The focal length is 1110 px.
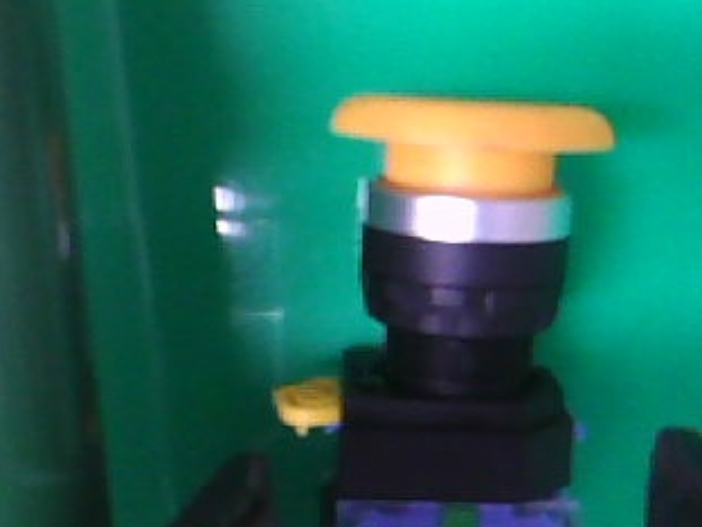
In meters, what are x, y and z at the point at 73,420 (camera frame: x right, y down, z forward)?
(-0.027, 0.015, 0.115)

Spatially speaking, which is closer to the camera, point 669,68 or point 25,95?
point 25,95

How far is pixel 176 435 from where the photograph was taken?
17.1cm

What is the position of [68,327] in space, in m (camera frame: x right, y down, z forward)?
(-0.028, 0.006, 0.115)

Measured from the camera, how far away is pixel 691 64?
17.0cm

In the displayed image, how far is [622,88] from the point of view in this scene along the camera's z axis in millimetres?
169

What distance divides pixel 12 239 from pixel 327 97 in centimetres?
6.8

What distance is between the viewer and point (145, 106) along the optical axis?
0.166 metres

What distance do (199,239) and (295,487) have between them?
0.040m

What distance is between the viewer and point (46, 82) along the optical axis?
113 mm

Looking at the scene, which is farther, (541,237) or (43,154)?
(541,237)

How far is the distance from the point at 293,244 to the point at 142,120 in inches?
1.12

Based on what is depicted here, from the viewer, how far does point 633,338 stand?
0.566 feet

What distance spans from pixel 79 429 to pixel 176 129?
6.3 centimetres

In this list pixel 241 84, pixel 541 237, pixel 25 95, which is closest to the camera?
pixel 25 95

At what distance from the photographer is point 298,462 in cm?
17.1

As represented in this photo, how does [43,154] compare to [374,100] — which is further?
[374,100]

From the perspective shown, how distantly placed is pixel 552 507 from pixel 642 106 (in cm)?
6.4

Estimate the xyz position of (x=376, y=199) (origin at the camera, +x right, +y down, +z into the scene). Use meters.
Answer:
(0.003, -0.009, 0.148)

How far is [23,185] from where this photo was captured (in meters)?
0.110

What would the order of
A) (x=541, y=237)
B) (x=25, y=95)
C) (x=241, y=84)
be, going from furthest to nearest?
1. (x=241, y=84)
2. (x=541, y=237)
3. (x=25, y=95)

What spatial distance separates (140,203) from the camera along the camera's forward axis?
16.8cm
